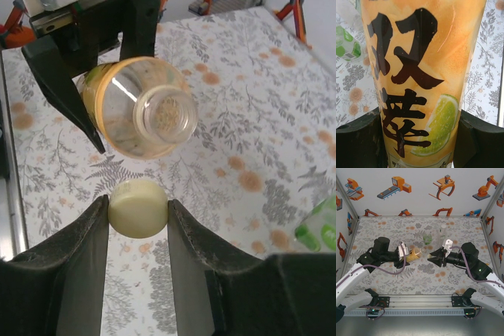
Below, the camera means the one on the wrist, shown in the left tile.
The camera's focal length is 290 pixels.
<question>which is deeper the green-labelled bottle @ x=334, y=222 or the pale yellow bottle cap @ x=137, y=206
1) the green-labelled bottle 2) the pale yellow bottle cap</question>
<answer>1)</answer>
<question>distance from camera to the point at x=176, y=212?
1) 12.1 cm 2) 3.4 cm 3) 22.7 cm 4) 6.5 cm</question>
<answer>1)</answer>
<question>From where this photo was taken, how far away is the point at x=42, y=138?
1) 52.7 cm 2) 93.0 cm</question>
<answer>1)</answer>
